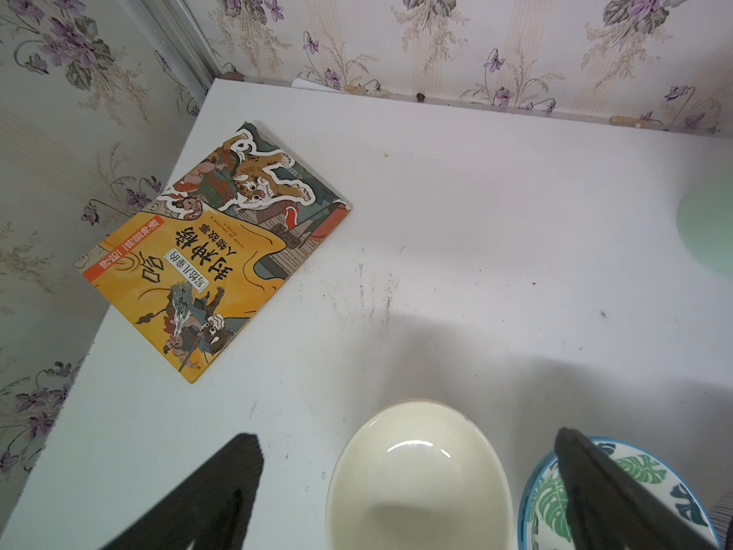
* **three-part fingertip move to the leaf bowl seen at 544,528:** Right: 10.0cm, down: 17.3cm and forward: 6.0cm.
* **Vertical gripper aim correction toward the glossy cream-white bowl seen at 418,487 (wrist cam):** Down.
* **the glossy cream-white bowl seen at 418,487 lateral offset from the jaws:** Right: 0.8cm.
* **the orange picture book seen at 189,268 lateral side vs the fingertips:** Left.
* **forward gap from fingertips along the gripper's pointing direction to the glossy cream-white bowl seen at 418,487:** 7.8cm.
